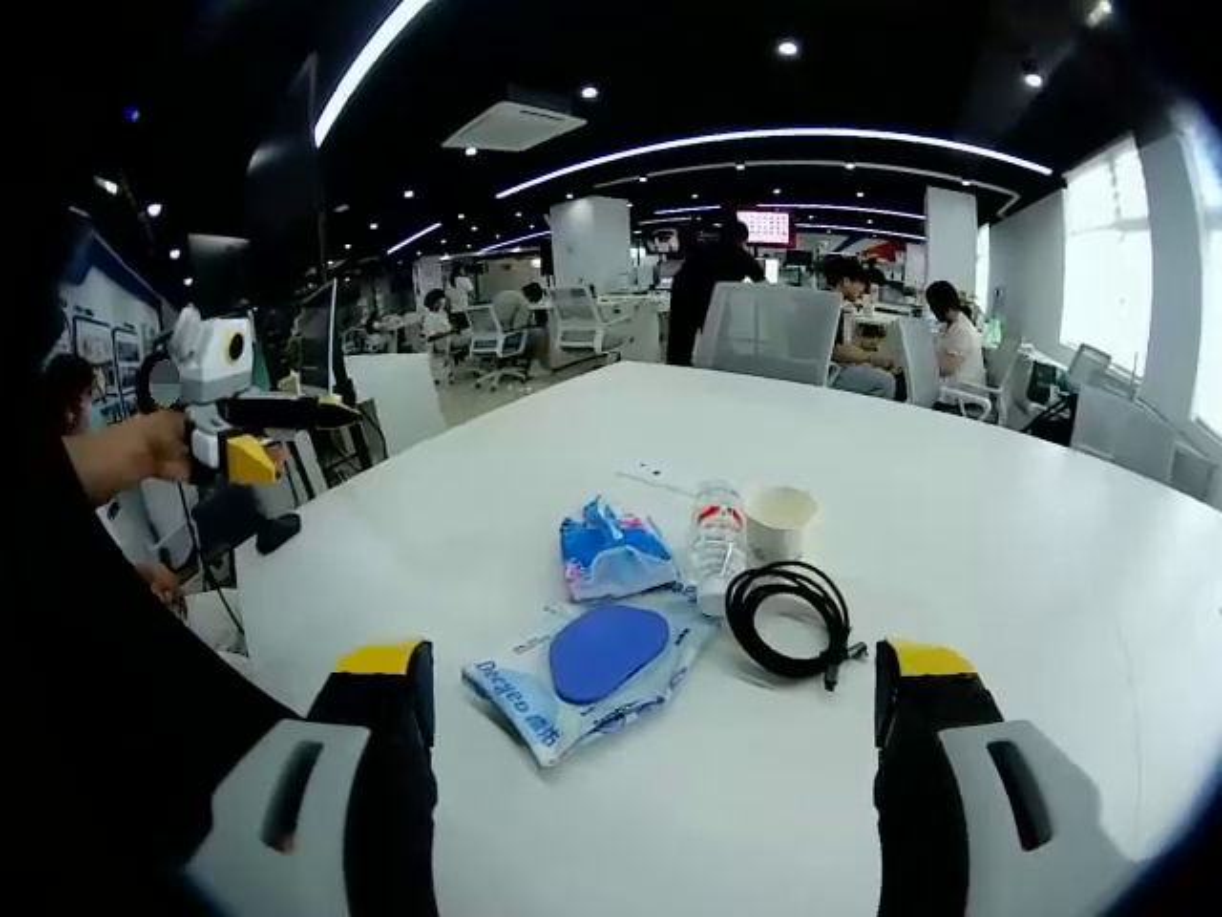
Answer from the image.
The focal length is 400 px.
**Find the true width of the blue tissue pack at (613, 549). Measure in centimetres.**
9.8

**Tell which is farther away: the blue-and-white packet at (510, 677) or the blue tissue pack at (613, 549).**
blue tissue pack

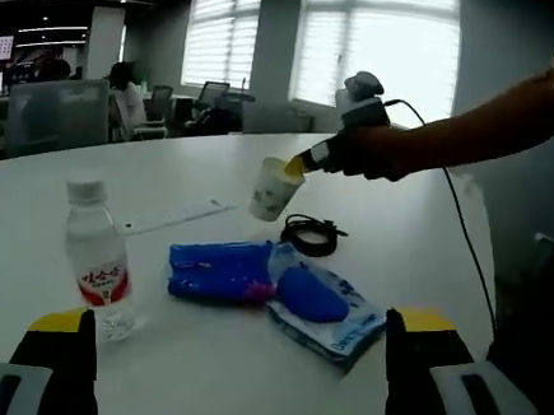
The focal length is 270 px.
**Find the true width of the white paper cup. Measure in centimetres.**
5.6

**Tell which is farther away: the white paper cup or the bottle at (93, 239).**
white paper cup

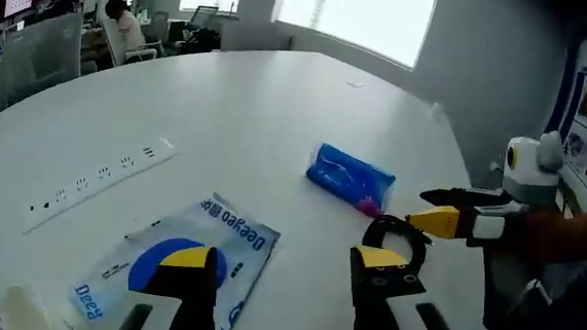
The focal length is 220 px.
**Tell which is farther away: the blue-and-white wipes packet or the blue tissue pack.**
blue tissue pack

